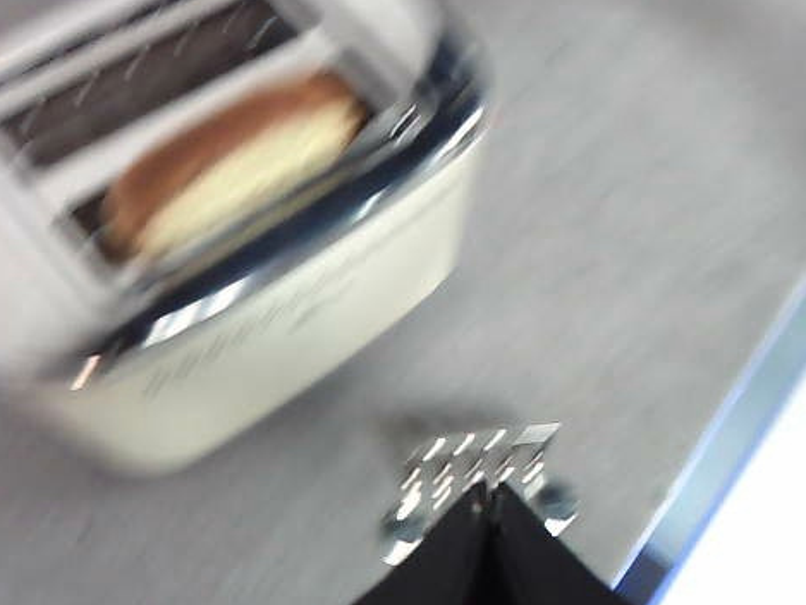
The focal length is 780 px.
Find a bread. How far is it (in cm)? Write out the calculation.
Pixel: (275, 138)
Endpoints: (107, 231), (354, 95)
Size in the image = √((354 − 107)² + (231 − 95)²) = 282 px
True size ≈ 11.8 cm
Distance from the camera = focal length × true size ÷ size in the image = 780 × 11.8 ÷ 282 = 32.6 cm
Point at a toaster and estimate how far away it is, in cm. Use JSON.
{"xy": [81, 48], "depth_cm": 33.1}
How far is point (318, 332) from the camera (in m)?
0.396
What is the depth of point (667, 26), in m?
0.637
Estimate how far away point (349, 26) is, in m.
0.356
